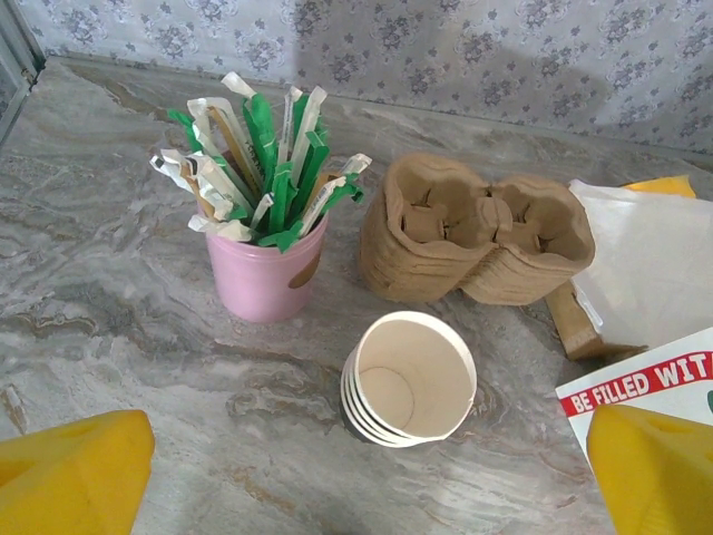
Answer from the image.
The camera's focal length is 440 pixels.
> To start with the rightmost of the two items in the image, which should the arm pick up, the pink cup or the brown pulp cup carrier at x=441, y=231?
The brown pulp cup carrier.
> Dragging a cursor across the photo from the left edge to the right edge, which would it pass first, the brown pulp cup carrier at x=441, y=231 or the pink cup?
The pink cup.
